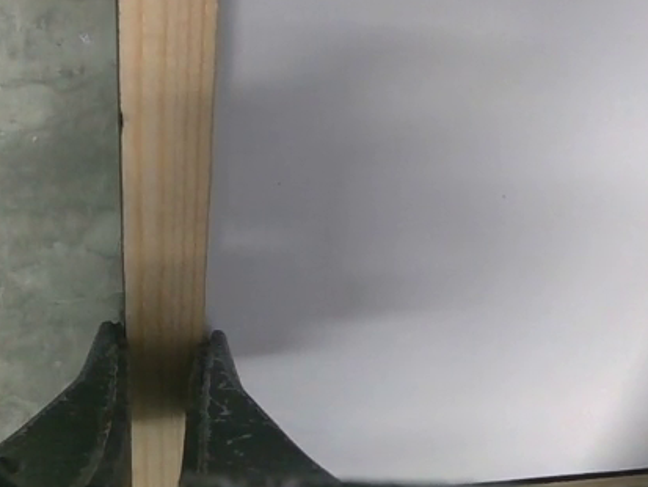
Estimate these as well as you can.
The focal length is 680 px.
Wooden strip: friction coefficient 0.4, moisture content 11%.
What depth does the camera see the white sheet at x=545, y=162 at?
153 millimetres
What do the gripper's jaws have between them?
A strip of light-coloured wood is between the jaws.
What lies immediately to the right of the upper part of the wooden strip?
A plain white or pale grey surface lies immediately to its right.
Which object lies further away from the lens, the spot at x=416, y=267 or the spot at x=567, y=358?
the spot at x=567, y=358
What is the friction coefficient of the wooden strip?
The wooden strip's friction coefficient is 0.4.
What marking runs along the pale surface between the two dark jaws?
Straight lengthwise grain lines
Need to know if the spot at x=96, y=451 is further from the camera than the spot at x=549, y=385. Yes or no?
no
